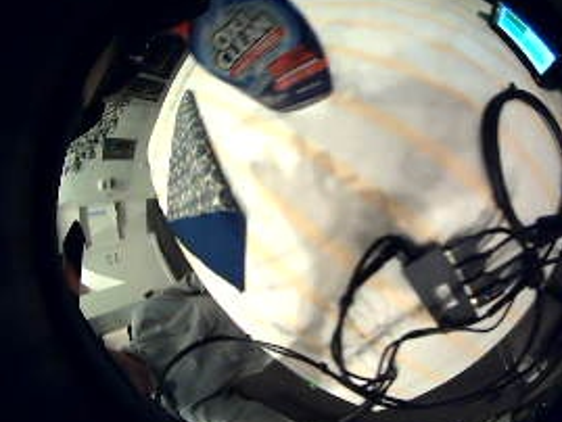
[request] What depth does the camera see pixel 245,285 at?
[reply] 8.9 in
[request] What depth does the camera see pixel 308,180 at?
[reply] 6.2 in
[request] What depth does the camera see pixel 297,278 at?
[reply] 6.7 in
[request] What depth does the camera see pixel 232,241 at?
[reply] 9.1 in
